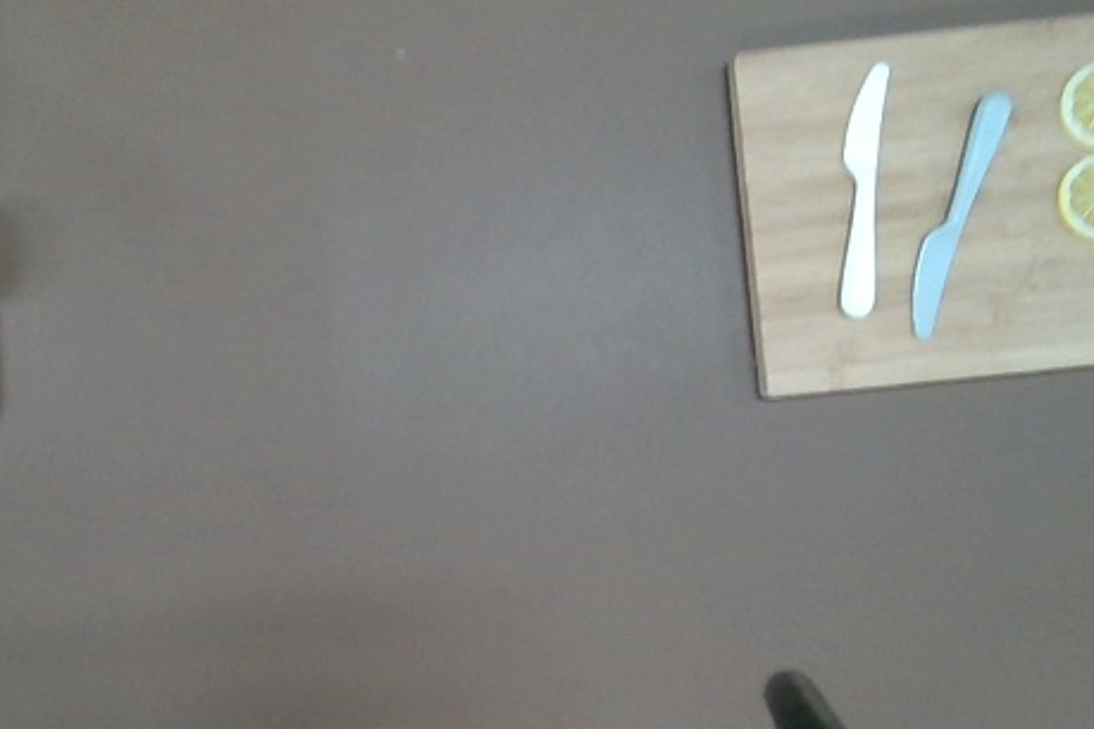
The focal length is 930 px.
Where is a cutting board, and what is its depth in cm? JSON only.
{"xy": [1037, 296], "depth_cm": 63.0}
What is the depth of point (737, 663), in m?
0.65
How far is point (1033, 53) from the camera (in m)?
0.63
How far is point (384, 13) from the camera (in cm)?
65.3
